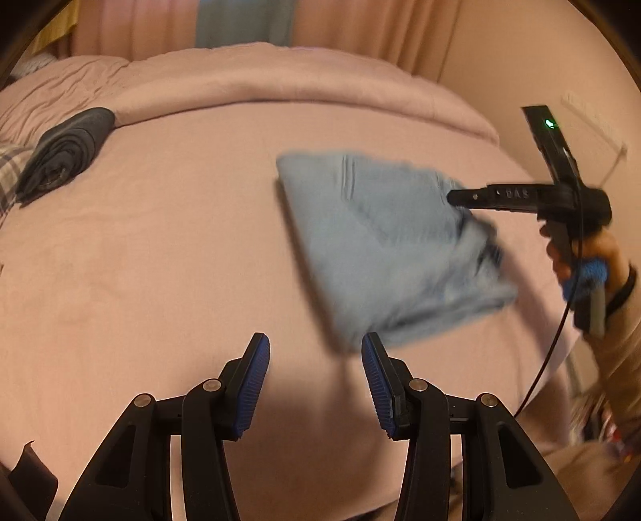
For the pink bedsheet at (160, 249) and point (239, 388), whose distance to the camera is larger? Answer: The pink bedsheet at (160, 249), it's more distant.
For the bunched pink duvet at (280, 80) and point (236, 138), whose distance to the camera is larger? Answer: The bunched pink duvet at (280, 80), it's more distant.
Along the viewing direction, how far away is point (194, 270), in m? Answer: Point (194, 270) sits about 0.178 m away.
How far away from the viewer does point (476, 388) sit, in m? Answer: 0.156 m.
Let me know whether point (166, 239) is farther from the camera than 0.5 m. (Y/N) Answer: N
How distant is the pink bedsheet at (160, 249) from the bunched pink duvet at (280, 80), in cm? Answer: It's about 46.6 cm.
